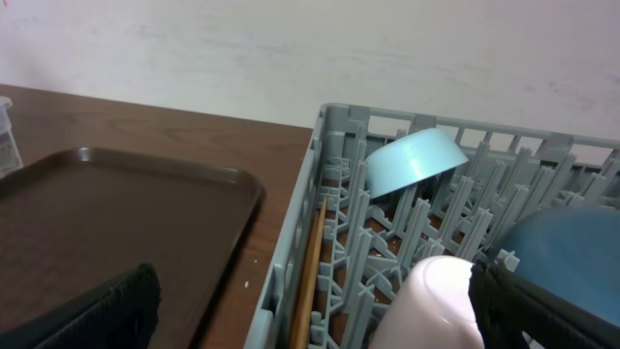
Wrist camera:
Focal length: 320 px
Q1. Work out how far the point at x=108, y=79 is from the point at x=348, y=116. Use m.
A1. 0.519

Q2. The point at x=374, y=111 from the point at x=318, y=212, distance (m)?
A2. 0.181

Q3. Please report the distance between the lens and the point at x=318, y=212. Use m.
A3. 0.365

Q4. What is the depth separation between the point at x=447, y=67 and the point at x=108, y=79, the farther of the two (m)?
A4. 0.110

